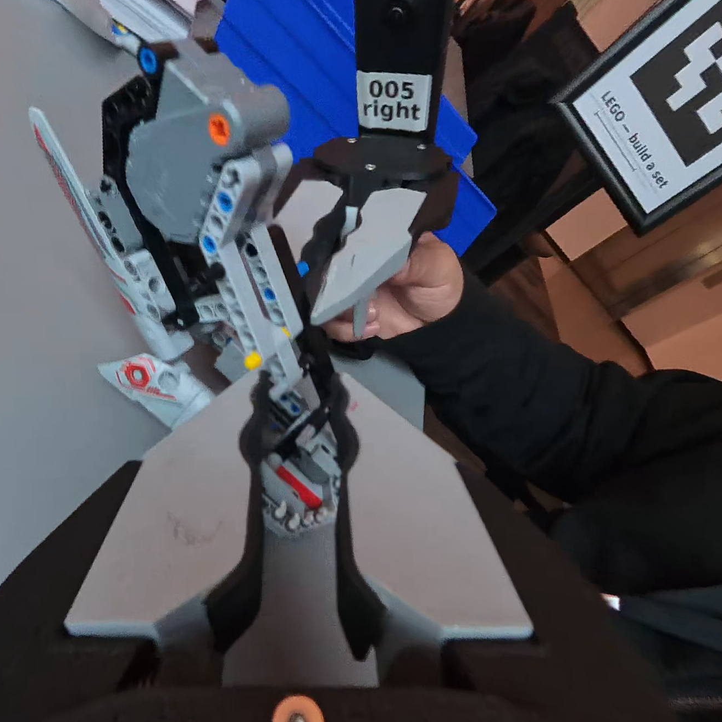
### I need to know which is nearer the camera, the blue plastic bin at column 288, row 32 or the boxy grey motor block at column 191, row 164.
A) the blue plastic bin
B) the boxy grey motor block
B)

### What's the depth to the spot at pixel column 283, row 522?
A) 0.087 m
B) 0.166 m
B)

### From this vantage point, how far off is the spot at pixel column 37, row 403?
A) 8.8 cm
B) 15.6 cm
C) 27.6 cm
B)

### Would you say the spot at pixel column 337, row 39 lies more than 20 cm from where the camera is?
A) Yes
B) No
A)

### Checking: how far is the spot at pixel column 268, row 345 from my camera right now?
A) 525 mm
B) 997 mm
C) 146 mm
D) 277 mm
C)

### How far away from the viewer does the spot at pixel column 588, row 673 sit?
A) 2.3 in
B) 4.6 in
A)

